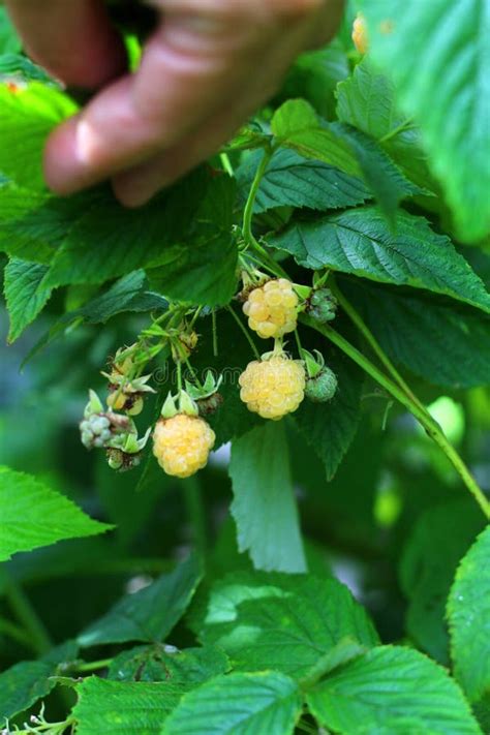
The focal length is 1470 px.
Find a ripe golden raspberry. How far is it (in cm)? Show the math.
Location: (273, 387)
Edges: (241, 398), (304, 373)
Size in the image = sqrt((304 - 241)^2 + (398 - 373)^2) = 68 px
Actual size ≈ 1.9 cm
Distance from the camera = focal length * actual size / size in the image = 1470 * 1.9 / 68 = 41.1 cm
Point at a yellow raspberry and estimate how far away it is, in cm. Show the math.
Location: (182, 445)
Edges: (170, 473), (194, 416)
Size in the image = sqrt((194 - 170)^2 + (473 - 416)^2) = 62 px
Actual size ≈ 1.7 cm
Distance from the camera = focal length * actual size / size in the image = 1470 * 1.7 / 62 = 40.3 cm
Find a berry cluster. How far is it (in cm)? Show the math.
Location: (203, 399)
Edges: (85, 445), (335, 310)
Size in the image = sqrt((335 - 85)^2 + (445 - 310)^2) = 284 px
Actual size ≈ 8.0 cm
Distance from the camera = focal length * actual size / size in the image = 1470 * 8.0 / 284 = 41.4 cm
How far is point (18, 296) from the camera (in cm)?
43.9
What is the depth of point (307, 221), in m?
0.449
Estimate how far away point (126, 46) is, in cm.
34.4
